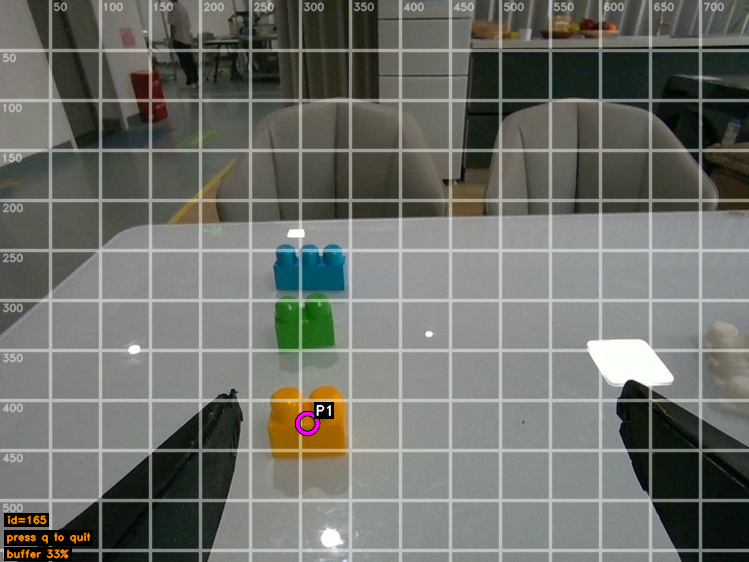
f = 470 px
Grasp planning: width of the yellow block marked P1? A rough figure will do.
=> roughly 6 centimetres
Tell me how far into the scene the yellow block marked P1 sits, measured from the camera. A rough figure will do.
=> Approximately 38 centimetres.
